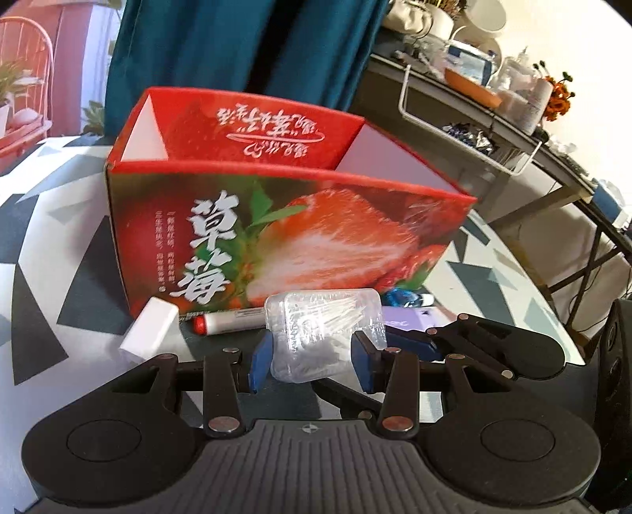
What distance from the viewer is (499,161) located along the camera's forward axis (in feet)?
2.027

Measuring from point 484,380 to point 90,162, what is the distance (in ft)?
1.625

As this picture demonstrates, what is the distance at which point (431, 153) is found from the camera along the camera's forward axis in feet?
3.415

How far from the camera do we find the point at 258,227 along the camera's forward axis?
0.174 m

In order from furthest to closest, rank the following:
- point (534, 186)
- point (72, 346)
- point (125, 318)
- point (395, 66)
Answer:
point (534, 186)
point (395, 66)
point (125, 318)
point (72, 346)

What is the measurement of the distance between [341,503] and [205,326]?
0.586 feet

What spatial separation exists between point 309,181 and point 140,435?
0.489 ft

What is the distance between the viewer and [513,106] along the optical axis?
49.8 cm

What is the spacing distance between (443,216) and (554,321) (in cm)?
37.4

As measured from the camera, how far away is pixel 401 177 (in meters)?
0.328

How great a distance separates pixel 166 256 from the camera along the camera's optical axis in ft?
0.525

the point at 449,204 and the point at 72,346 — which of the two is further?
the point at 449,204

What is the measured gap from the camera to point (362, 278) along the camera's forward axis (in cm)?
25.8

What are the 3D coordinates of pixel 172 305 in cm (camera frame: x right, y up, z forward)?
(-9.0, -2.4, 17.6)

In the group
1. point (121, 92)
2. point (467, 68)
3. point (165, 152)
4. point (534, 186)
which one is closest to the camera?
point (165, 152)

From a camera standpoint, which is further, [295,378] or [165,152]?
[165,152]

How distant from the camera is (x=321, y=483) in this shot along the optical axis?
0.043 m

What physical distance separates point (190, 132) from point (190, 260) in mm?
215

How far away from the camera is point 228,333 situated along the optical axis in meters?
0.214

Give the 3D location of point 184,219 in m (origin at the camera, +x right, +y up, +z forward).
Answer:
(-0.068, 0.026, 0.149)

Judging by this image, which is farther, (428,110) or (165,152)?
(428,110)

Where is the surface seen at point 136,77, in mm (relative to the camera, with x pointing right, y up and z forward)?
(-285, 312, 347)

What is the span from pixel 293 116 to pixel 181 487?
0.381 metres
